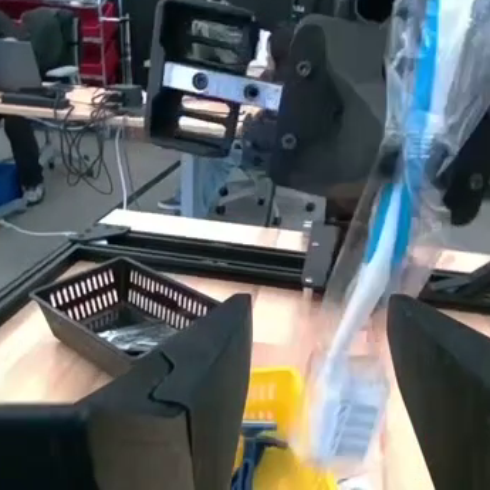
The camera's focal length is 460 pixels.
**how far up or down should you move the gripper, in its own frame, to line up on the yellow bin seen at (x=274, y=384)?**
The TCP, moving up or down in the gripper's frame to center on the yellow bin seen at (x=274, y=384), needs to go 17.6 cm down.

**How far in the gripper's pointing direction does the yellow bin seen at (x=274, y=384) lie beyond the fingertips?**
Only counting the approach direction, the yellow bin seen at (x=274, y=384) is forward of the fingertip plane by 20.5 cm.

